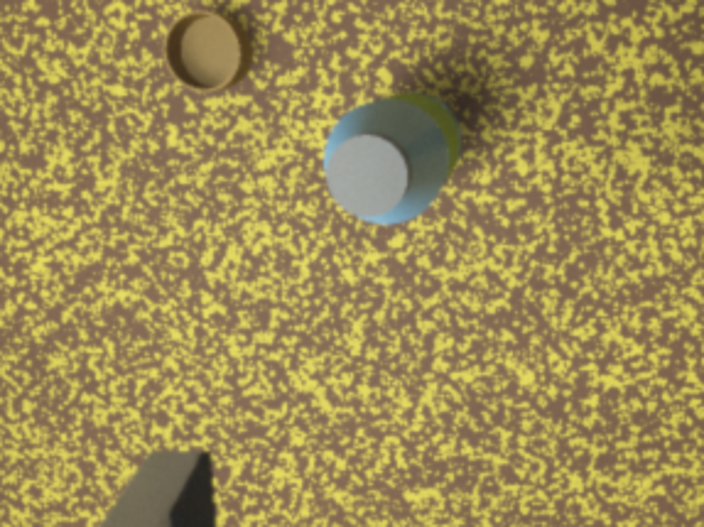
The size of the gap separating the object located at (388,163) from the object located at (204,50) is 0.066 m.
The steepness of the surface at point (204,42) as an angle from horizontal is 0 deg.
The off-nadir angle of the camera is 19 deg.
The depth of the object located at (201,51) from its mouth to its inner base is 0.017 m.
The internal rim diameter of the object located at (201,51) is 0.036 m.
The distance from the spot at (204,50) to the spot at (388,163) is 0.172 m.
